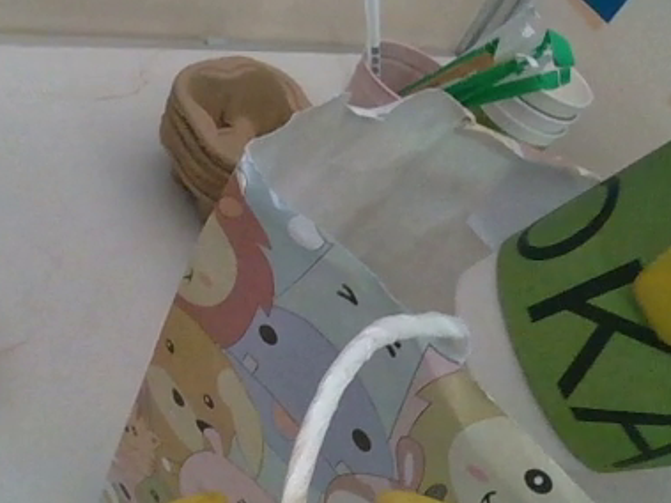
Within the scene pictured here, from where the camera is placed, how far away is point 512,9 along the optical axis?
0.912 m

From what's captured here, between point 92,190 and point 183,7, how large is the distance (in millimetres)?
265

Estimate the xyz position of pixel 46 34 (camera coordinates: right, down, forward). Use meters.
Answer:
(-0.260, -0.195, 0.613)

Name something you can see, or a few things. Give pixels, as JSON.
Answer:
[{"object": "cord handle", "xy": [316, 429]}]

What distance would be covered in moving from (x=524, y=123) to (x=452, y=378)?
49.3 cm

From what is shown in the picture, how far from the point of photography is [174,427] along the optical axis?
22.7 cm

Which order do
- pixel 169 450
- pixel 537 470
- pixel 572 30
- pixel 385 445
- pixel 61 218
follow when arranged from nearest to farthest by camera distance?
pixel 537 470
pixel 385 445
pixel 169 450
pixel 61 218
pixel 572 30

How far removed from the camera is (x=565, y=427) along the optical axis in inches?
6.57

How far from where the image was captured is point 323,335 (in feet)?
0.559

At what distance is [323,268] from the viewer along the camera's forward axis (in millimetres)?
164

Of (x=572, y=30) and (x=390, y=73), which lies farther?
(x=572, y=30)

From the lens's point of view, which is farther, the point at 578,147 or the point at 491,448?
the point at 578,147

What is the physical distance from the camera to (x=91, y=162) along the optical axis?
51.0 cm

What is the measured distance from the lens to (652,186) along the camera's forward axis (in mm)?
157

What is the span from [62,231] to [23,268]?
1.69 inches

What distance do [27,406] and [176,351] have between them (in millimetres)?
209

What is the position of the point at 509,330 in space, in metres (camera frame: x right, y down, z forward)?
(0.041, 0.019, 0.170)

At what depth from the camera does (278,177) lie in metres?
0.199
